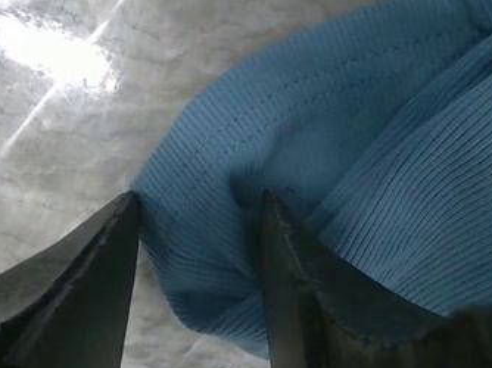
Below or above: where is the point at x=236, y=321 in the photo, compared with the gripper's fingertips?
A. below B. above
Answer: A
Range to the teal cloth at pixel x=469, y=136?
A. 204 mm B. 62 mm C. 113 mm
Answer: C
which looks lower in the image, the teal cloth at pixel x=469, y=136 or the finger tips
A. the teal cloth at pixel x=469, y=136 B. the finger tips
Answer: B
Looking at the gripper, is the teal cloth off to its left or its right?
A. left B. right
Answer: B
